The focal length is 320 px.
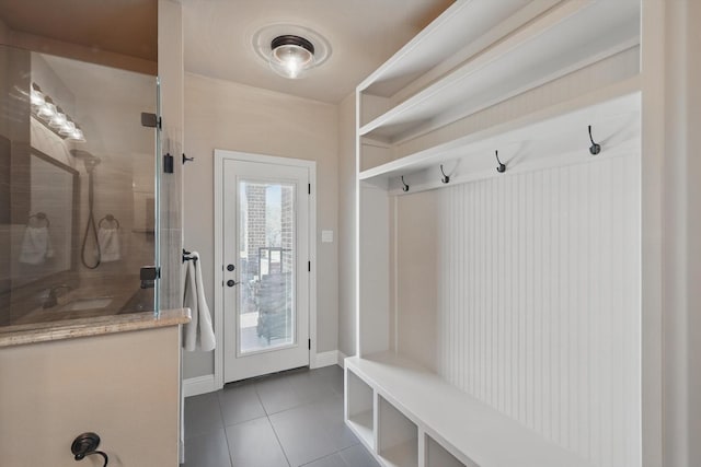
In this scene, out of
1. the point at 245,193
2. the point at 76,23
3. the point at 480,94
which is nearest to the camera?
the point at 480,94

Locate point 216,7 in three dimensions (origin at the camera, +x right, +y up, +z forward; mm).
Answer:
(-769, 1299, 1809)

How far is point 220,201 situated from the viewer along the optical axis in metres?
2.71

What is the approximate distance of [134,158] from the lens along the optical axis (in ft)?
5.82

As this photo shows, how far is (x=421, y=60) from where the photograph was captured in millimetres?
1871

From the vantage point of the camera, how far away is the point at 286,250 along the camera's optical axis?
3021 millimetres

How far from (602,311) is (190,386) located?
2826mm

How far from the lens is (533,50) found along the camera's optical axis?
1.24m

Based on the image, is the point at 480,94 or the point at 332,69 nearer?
the point at 480,94

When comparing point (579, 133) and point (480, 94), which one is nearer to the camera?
point (579, 133)

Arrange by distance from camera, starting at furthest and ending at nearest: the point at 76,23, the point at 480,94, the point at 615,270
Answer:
the point at 76,23 > the point at 480,94 > the point at 615,270

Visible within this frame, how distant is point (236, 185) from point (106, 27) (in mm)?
1291

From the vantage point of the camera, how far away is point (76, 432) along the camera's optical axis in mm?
1189

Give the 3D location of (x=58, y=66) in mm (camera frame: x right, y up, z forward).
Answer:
(-1450, 833, 1568)

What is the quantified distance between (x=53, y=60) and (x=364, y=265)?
2019 millimetres

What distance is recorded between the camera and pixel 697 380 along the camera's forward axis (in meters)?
0.77

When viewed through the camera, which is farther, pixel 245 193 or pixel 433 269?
pixel 245 193

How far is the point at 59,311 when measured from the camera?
4.67 ft

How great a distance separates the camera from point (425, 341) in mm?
2041

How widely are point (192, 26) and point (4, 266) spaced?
1.66m

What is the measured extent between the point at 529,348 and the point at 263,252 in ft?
7.28

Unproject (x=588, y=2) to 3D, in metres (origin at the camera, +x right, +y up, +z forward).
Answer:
(0.74, 0.72, 0.99)

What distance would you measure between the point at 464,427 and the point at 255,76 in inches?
112
